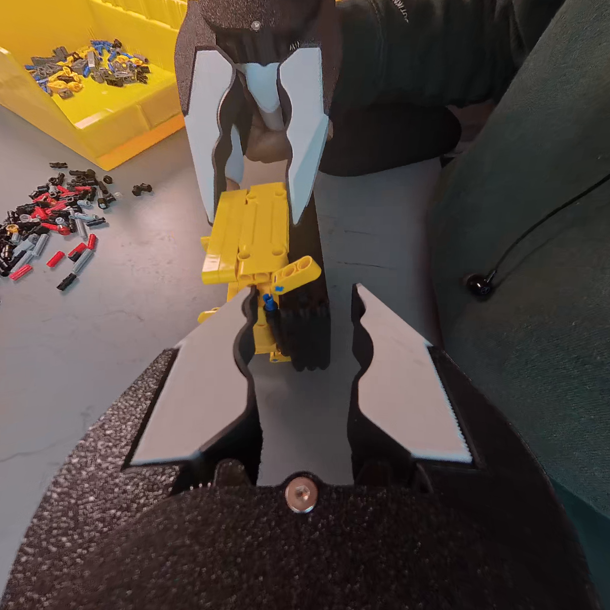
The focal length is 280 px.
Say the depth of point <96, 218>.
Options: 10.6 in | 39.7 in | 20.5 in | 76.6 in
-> 10.6 in
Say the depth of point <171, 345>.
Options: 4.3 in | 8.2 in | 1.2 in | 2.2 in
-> 8.2 in
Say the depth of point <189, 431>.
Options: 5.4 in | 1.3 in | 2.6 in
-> 2.6 in
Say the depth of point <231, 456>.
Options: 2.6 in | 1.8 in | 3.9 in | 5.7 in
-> 2.6 in
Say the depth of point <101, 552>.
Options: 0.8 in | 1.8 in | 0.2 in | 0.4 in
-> 1.8 in
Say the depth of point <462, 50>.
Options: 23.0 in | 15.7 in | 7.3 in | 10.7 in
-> 10.7 in
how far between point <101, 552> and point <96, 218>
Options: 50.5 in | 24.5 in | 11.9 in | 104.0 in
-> 11.9 in
